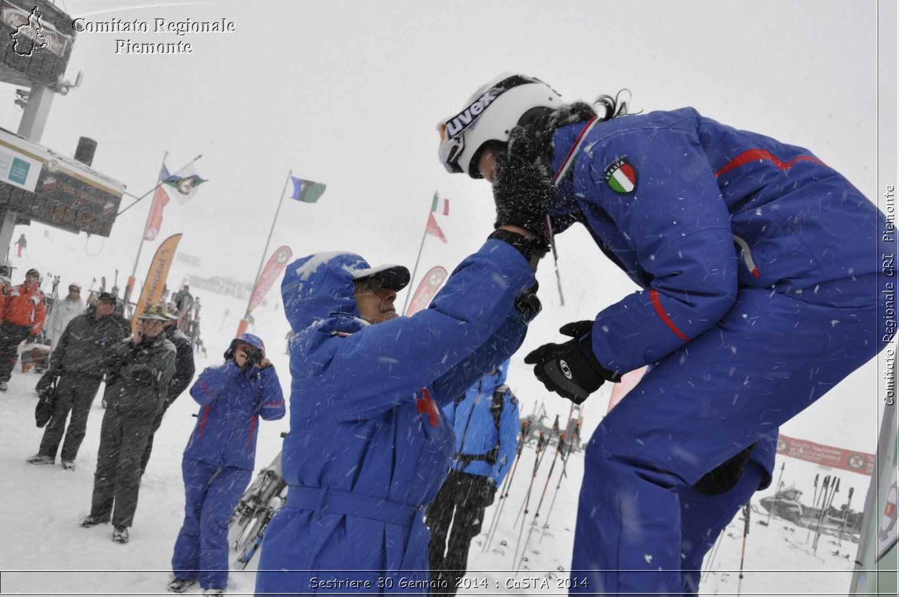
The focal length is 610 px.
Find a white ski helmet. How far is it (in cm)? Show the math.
Pixel: (492, 119)
Opposite edges: (440, 157), (543, 82)
Size in pixels = sqrt((543 - 440)^2 + (157 - 82)^2) = 127 px
Actual size ≈ 31.4 cm
Distance from the camera = focal length * actual size / size in pixels = 610 * 31.4 / 127 = 150.8 cm
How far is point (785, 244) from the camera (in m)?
1.211
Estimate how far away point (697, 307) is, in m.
1.172
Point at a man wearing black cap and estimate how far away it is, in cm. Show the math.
Pixel: (176, 378)
Opposite edges: (142, 475), (176, 306)
Size in pixels = sqrt((176 - 142)^2 + (475 - 306)^2) = 172 px
Actual size ≈ 127.6 cm
Distance from the camera = focal length * actual size / size in pixels = 610 * 127.6 / 172 = 452.5 cm
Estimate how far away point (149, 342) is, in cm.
400.5
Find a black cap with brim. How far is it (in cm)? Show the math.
Pixel: (386, 276)
Opposite edges: (353, 272), (410, 278)
Size in pixels = sqrt((410 - 353)^2 + (278 - 272)^2) = 57 px
Actual size ≈ 15.8 cm
Distance from the camera = focal length * actual size / size in pixels = 610 * 15.8 / 57 = 169.1 cm
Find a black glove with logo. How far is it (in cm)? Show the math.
Pixel: (524, 182)
Opposite edges: (527, 126), (544, 252)
Size in pixels = sqrt((544 - 527)^2 + (252 - 126)^2) = 127 px
Actual size ≈ 28.1 cm
Distance from the camera = focal length * actual size / size in pixels = 610 * 28.1 / 127 = 135.0 cm
